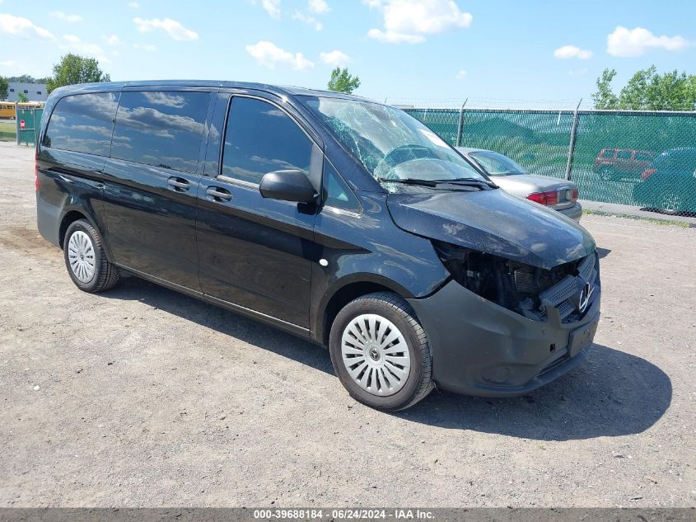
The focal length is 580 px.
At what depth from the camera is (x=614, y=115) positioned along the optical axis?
13320 mm

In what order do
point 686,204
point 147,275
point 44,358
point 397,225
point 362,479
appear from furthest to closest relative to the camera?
point 686,204
point 147,275
point 44,358
point 397,225
point 362,479

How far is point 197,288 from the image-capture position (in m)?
4.55

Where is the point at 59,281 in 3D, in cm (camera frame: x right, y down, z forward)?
(-299, 21, 602)

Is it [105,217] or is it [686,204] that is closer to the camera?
[105,217]

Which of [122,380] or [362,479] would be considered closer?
[362,479]

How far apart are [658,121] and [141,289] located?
1166cm

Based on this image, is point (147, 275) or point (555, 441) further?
point (147, 275)

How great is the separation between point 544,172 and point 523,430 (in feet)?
40.7

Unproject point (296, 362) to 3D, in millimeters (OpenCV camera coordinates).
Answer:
(-382, 758, 4344)

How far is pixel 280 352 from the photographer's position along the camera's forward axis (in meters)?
4.51

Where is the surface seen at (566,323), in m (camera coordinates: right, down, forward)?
(1.32, 0.38, 3.51)

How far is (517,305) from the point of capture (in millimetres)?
3309

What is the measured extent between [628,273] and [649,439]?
4574 millimetres

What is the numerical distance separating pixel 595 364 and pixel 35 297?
4.99m

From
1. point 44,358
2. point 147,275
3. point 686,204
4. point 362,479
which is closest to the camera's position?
point 362,479

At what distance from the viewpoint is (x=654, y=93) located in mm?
43406

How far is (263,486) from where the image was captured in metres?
2.85

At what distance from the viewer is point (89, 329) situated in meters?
4.77

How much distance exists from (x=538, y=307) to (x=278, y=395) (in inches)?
68.2

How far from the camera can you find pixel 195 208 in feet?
14.3

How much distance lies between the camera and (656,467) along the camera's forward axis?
10.3ft

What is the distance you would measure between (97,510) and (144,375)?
1429 mm
